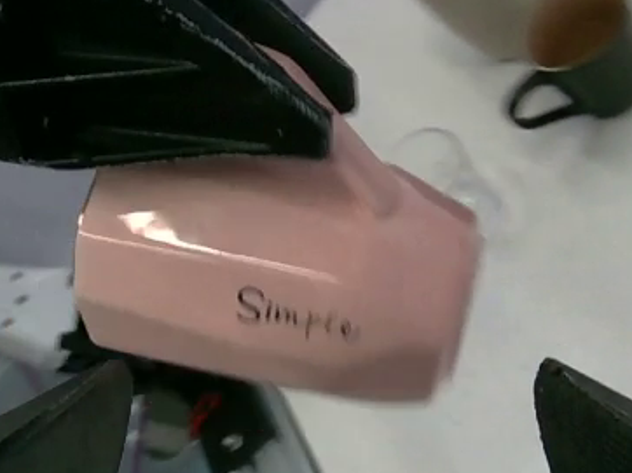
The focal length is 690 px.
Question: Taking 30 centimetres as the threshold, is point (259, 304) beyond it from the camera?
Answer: no

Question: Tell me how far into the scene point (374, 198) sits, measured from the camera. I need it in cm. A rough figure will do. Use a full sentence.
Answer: The camera is separated from point (374, 198) by 18 centimetres.

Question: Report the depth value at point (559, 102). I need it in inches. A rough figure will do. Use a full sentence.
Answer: Looking through the camera, point (559, 102) is about 19 inches away.

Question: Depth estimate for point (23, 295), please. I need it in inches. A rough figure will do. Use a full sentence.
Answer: The depth of point (23, 295) is 19 inches.

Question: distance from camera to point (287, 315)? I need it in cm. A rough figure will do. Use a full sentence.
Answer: The distance between the lens and point (287, 315) is 17 centimetres.

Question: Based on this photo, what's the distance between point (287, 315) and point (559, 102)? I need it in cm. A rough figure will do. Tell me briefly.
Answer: Straight-line distance, point (287, 315) to point (559, 102): 37 centimetres.

